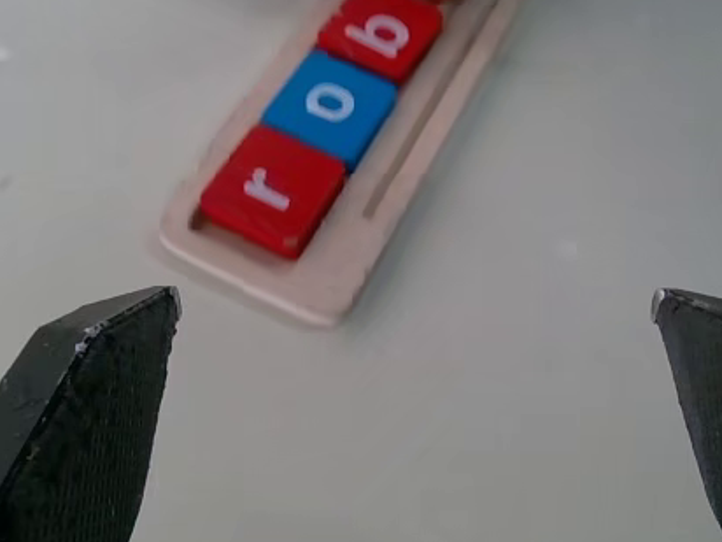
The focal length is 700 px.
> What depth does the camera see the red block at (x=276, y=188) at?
188 mm
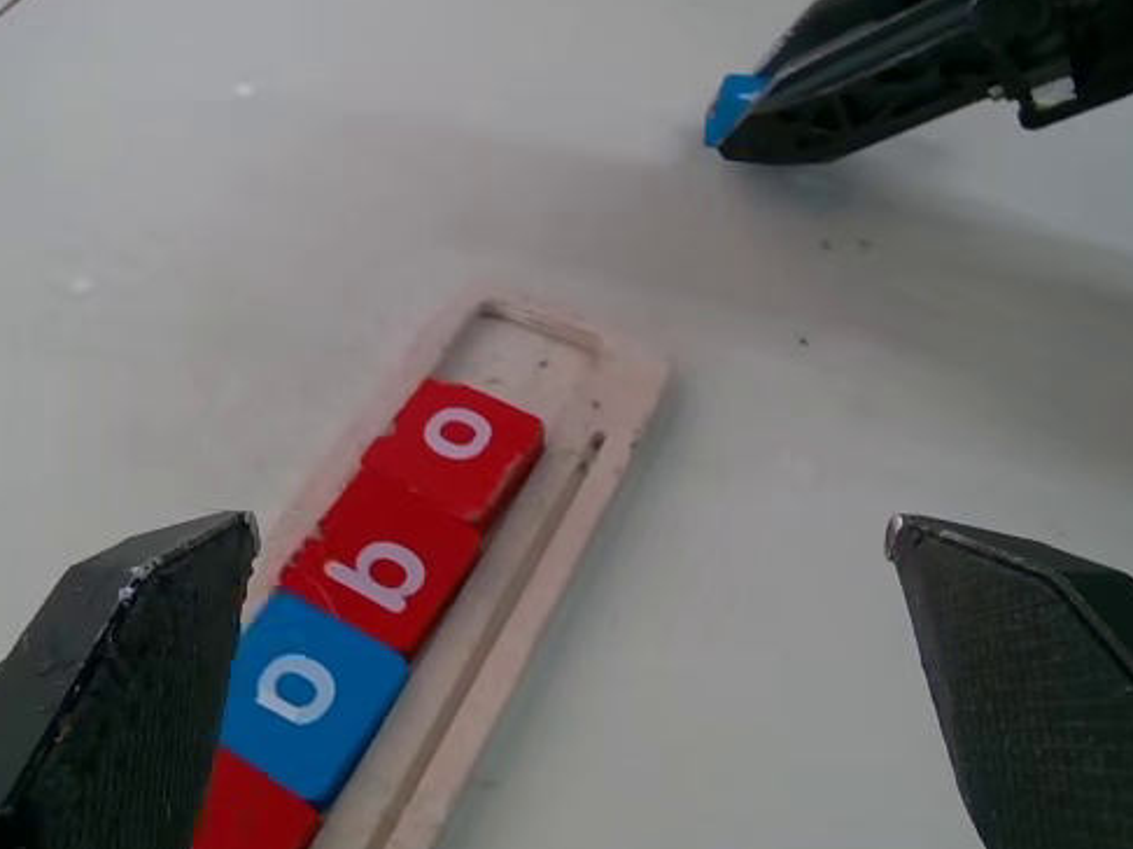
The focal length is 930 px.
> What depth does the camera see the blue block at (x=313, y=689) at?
174 mm
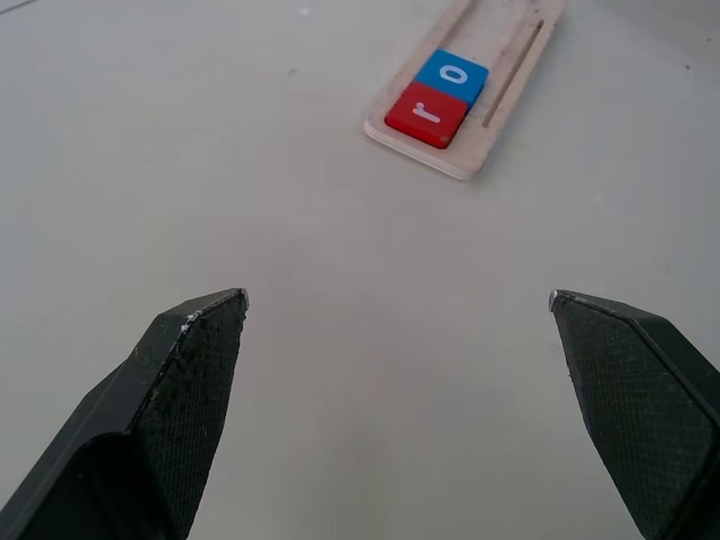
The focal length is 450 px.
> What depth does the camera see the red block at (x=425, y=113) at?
218 mm
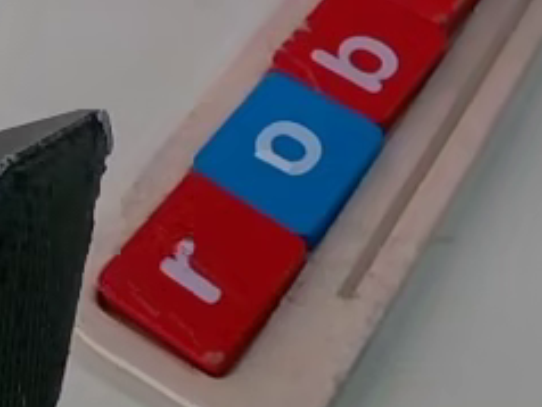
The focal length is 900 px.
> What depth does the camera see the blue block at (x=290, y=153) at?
199 mm
